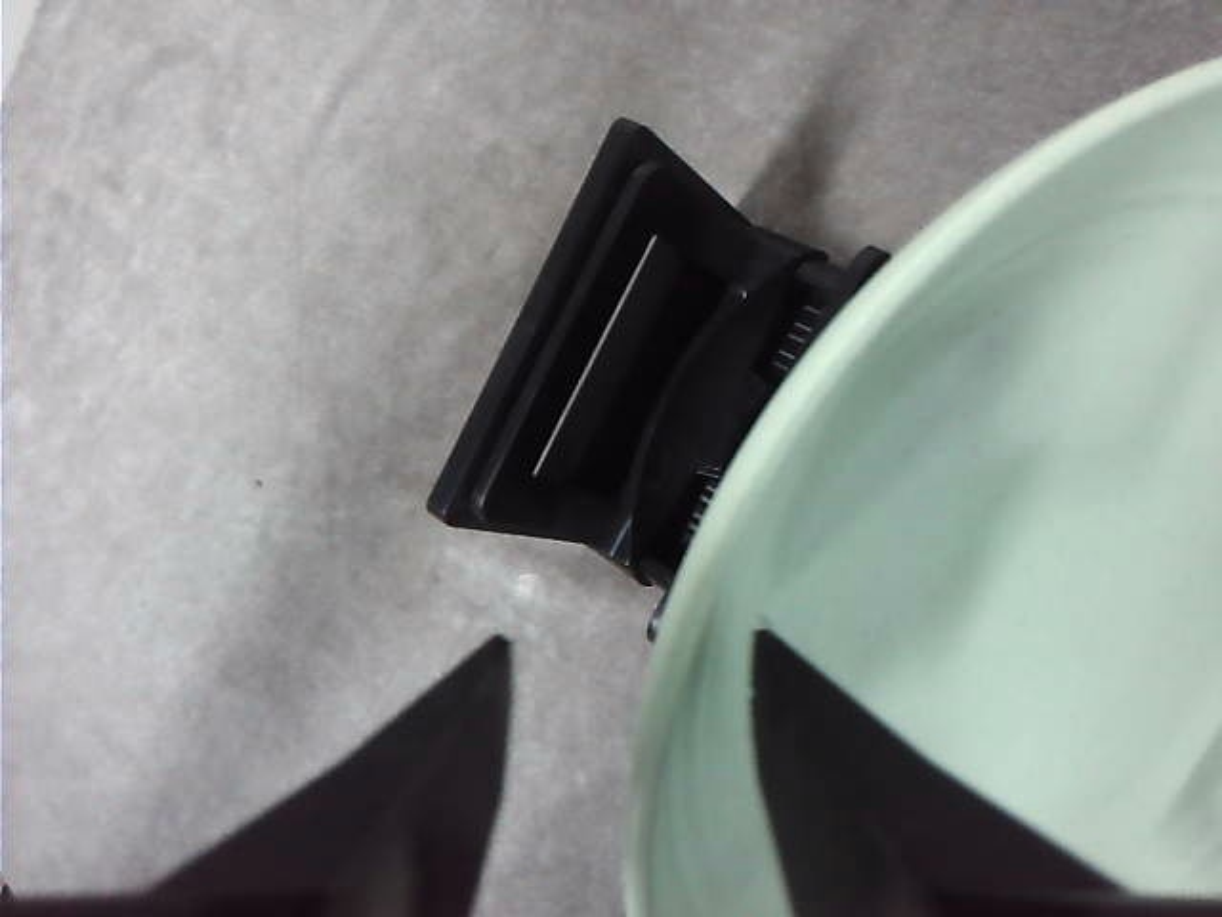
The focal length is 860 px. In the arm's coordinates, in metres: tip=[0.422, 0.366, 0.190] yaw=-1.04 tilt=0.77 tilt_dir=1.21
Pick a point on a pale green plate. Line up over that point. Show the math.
Pale green plate: pixel (969, 507)
Spot straight below the gripper: (890, 650)
Offset right in the image ~ 0.041 m
Offset up in the image ~ 0.023 m
Image right, in the arm's axes = (cos(yaw), sin(yaw)) = (cos(-1.04), sin(-1.04)) = (0.506, -0.862)
Image up, in the arm's axes = (-sin(yaw), cos(yaw)) = (0.862, 0.506)
Move = offset right * image right + offset up * image up = 0.041 * (0.506, -0.862) + 0.023 * (0.862, 0.506) = (0.041, -0.024) m
New position = tip + move = (0.422, 0.366) + (0.041, -0.024) = (0.463, 0.342) m
Distance to move = sqrt(0.041**2 + (-0.024)**2) = 0.048 m
Lined up already (within 0.02 m)? 0.048 >= 0.02, so no
